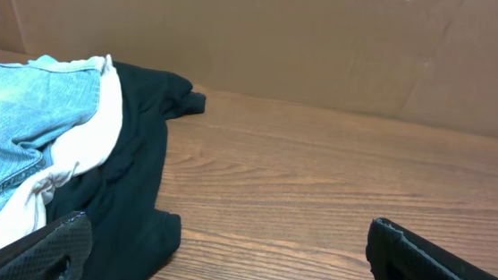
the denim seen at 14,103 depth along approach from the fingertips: 10 in
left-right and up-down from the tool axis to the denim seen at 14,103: left 10 in, down 2 in
